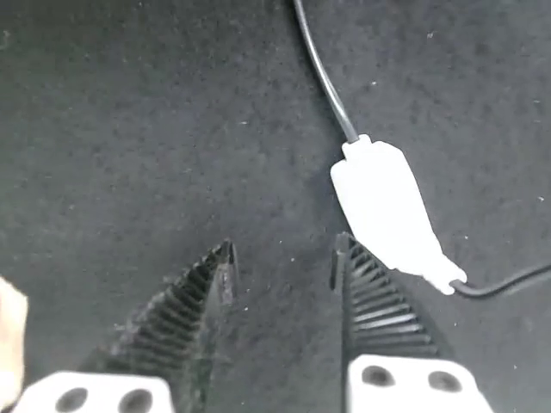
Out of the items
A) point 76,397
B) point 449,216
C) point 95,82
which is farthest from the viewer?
point 449,216

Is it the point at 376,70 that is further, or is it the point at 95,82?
the point at 376,70

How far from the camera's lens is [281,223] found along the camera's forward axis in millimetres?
173

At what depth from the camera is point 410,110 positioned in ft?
0.552

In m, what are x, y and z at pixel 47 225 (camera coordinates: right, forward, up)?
(-0.084, 0.149, -0.009)

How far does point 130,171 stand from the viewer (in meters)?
0.149

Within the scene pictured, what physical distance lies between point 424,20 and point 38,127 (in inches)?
5.89

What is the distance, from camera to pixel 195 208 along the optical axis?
16.1 cm

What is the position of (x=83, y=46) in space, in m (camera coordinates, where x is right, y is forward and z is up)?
(-0.062, 0.130, 0.051)

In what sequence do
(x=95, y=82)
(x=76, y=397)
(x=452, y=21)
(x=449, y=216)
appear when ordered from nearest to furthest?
1. (x=76, y=397)
2. (x=95, y=82)
3. (x=452, y=21)
4. (x=449, y=216)

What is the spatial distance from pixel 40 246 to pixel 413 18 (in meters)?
0.169

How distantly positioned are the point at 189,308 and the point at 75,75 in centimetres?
9.0

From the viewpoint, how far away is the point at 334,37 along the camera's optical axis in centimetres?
14.9

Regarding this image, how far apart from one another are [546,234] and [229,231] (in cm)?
17.8

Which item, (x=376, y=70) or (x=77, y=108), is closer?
(x=77, y=108)

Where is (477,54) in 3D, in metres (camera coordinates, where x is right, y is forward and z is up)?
(0.087, 0.166, 0.062)

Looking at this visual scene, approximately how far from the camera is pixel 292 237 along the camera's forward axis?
0.583ft

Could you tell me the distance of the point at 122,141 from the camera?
144 millimetres

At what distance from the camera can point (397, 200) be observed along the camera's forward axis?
0.158m

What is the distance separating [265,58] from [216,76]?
1.9 centimetres

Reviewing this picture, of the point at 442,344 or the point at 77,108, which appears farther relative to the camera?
the point at 77,108

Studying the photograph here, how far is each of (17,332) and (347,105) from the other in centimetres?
16.4

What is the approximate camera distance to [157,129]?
0.477 feet
